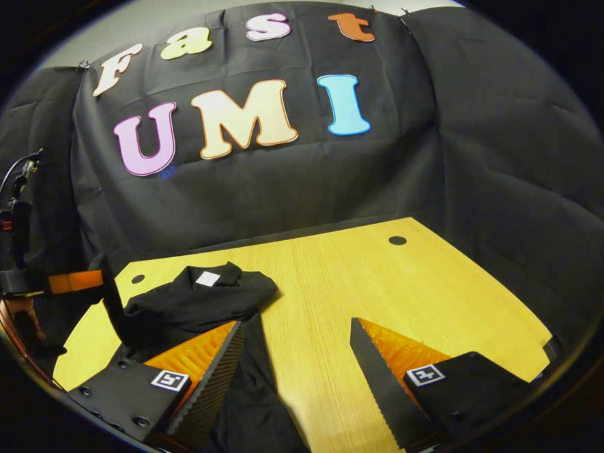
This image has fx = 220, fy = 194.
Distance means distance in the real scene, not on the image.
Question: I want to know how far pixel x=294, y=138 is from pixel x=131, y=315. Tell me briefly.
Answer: roughly 30.0 inches

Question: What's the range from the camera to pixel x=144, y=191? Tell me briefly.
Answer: Around 27.6 inches.

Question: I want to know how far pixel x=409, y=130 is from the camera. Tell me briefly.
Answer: About 29.7 inches.

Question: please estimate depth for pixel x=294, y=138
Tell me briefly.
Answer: That's 28.5 inches.

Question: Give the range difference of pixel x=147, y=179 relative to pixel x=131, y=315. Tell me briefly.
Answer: Pixel x=147, y=179 is 13.3 inches farther back.

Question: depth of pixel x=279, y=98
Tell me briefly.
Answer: 26.4 inches from the camera.

